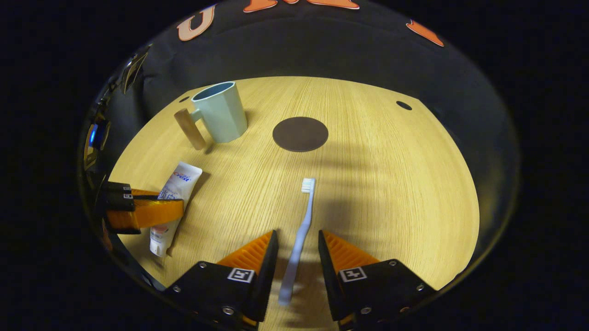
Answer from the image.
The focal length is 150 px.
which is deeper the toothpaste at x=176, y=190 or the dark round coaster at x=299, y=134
The dark round coaster lies farther out.
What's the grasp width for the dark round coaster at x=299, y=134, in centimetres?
roughly 8.8 centimetres
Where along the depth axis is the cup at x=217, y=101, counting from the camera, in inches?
The depth is 6.4 inches.
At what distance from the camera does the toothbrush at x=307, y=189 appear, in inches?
I'd say 6.6 inches.
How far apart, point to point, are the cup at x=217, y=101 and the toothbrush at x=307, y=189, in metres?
~0.179 metres
